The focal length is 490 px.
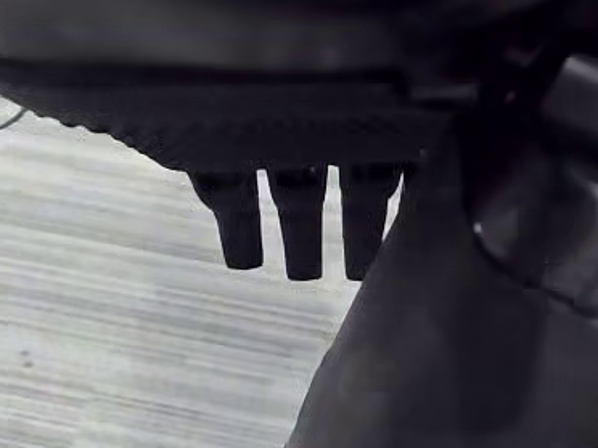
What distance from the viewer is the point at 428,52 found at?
52 millimetres

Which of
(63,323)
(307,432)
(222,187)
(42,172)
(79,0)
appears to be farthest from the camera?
(42,172)

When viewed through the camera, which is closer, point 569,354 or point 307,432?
point 569,354

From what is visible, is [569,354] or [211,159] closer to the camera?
[569,354]

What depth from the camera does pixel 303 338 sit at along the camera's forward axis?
27.19 inches

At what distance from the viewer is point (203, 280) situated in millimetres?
743

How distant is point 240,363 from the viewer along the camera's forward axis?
2.200 ft

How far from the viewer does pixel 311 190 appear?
0.417 ft

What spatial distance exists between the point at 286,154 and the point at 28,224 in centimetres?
82.7

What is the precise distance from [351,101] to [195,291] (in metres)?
0.699

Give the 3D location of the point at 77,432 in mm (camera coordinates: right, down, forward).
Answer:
(-280, 266, 616)

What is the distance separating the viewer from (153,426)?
623 millimetres

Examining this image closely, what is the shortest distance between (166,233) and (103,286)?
12.3 centimetres

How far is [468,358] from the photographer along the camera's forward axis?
59 millimetres

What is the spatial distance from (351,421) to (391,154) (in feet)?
0.136

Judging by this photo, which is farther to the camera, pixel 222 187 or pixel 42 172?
pixel 42 172

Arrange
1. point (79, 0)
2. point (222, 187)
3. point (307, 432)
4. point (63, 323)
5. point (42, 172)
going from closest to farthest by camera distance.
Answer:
point (79, 0)
point (307, 432)
point (222, 187)
point (63, 323)
point (42, 172)

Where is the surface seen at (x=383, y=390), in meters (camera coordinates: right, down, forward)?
(0.012, 0.024, 0.068)

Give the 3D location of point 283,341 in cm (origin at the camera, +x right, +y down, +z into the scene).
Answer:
(-2.3, 16.8, 68.8)

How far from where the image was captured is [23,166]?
2.822 ft

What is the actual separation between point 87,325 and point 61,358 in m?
0.055

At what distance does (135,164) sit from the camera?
0.868 meters

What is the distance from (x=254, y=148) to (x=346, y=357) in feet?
0.117
